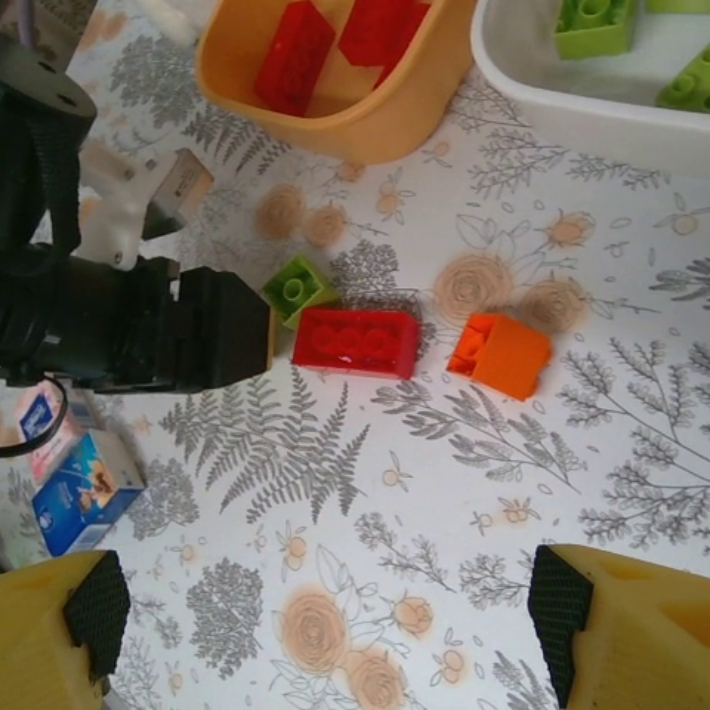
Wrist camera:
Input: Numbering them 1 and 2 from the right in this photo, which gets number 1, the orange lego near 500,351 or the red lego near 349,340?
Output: the orange lego
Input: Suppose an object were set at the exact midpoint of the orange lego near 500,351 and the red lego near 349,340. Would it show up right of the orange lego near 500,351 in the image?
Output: no
